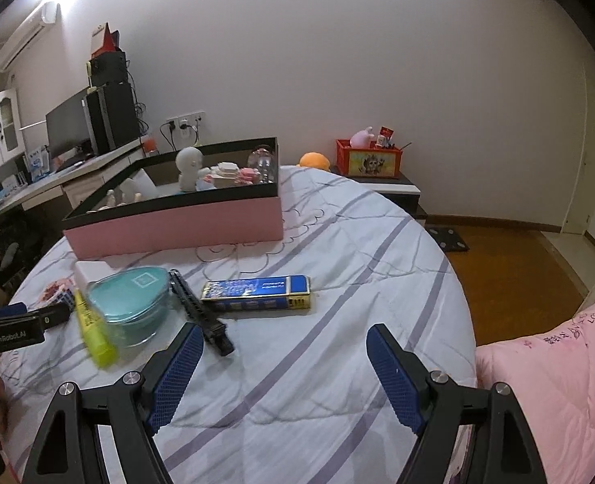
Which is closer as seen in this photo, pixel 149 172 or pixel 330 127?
pixel 149 172

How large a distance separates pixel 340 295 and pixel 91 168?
119.9 centimetres

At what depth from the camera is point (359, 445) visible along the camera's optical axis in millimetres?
91

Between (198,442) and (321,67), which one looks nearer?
(198,442)

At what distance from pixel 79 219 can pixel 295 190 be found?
0.939 feet

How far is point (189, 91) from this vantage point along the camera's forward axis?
1.133 m

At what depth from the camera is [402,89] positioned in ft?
3.814

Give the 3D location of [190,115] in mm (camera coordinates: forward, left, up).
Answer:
(1215, 594, 736)

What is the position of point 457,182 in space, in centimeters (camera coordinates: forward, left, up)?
(147.8, -112.5, 44.0)

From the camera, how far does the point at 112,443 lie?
0.078 meters

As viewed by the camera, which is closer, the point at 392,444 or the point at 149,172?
the point at 392,444

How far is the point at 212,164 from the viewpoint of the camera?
1.362ft

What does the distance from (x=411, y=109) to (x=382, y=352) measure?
60.90 inches

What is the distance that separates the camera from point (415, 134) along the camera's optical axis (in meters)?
1.314

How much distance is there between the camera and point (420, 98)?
118.5 centimetres

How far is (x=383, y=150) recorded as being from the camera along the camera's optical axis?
3.844ft

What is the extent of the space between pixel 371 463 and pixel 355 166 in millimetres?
1268

